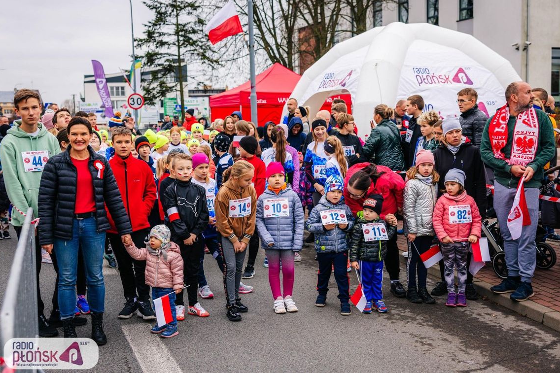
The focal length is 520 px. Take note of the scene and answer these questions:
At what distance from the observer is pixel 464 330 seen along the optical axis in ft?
16.5

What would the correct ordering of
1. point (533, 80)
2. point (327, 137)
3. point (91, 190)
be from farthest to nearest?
point (533, 80), point (327, 137), point (91, 190)

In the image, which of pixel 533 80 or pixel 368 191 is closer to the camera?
pixel 368 191

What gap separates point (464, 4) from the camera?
27920 mm

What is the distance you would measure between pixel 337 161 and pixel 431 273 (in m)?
1.97

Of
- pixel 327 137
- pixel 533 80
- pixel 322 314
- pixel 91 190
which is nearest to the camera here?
pixel 91 190

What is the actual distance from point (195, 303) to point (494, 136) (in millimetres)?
3751

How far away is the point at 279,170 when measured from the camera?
575 cm

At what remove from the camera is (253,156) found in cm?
685

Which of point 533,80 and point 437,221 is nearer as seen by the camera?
point 437,221

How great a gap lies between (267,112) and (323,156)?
10701 millimetres

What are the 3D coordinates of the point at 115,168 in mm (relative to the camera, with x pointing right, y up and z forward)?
(-1716, 185, 5459)

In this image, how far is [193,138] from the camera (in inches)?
381

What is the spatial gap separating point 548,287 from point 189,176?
13.8 feet

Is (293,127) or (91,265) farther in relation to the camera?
(293,127)

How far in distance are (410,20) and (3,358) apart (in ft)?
106

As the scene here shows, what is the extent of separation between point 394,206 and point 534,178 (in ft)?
4.92

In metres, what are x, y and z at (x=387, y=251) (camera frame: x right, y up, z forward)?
(1.25, -0.76, 6.12)

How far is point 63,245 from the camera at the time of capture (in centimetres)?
461

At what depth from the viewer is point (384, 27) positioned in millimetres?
14231

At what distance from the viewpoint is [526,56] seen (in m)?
25.0

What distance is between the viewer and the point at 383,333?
4985 mm

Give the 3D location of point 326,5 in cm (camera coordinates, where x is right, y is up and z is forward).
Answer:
(243, 945, 2727)
